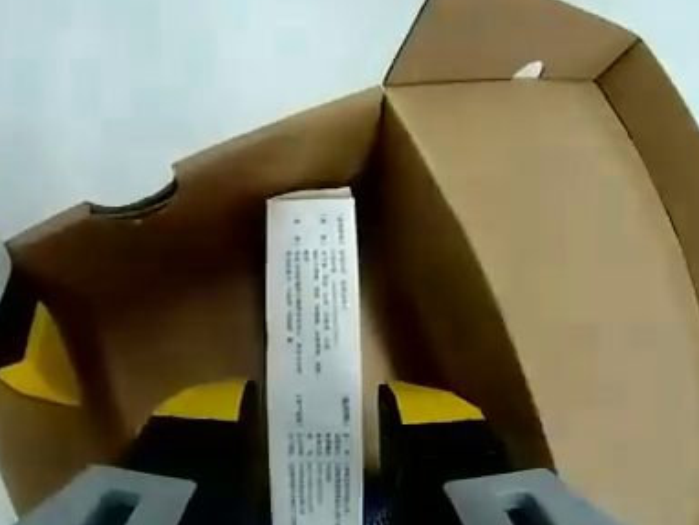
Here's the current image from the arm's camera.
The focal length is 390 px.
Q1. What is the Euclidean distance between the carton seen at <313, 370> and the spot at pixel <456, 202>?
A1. 6.0 centimetres

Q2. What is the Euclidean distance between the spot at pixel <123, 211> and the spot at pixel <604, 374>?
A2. 15.3 centimetres

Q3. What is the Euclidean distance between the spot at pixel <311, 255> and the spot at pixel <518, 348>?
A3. 6.4 centimetres

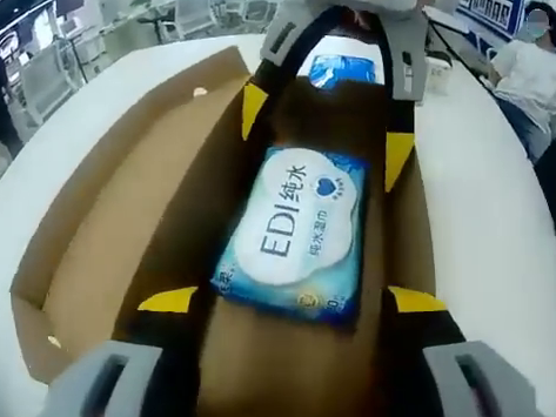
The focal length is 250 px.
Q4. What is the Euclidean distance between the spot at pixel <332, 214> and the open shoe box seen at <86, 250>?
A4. 19.3 centimetres

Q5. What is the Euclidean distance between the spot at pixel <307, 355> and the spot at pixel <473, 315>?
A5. 15.5 centimetres

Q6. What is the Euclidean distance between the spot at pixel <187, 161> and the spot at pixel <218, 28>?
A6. 354.3 centimetres

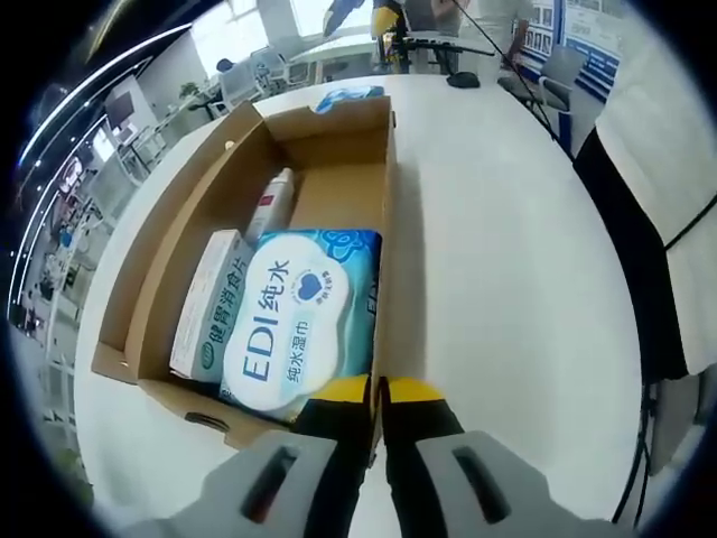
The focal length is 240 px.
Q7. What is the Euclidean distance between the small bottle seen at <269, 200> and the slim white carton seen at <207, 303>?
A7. 13.1 centimetres

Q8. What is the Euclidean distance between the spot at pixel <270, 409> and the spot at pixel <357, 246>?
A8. 11.3 centimetres

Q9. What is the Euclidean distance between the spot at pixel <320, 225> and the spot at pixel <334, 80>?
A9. 231.0 centimetres

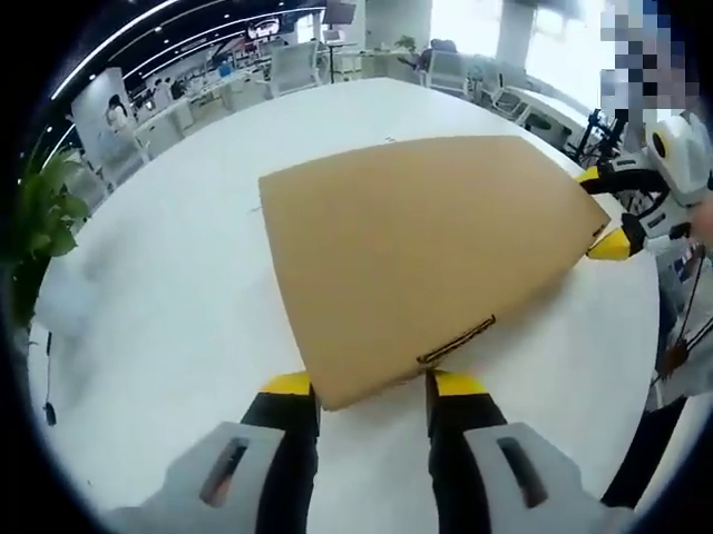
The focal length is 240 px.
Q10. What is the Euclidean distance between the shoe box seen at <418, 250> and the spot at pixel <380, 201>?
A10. 3.7 centimetres

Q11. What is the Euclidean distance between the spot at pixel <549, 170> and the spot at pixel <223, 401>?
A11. 36.9 centimetres

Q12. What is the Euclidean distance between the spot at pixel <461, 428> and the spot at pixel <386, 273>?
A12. 7.4 centimetres

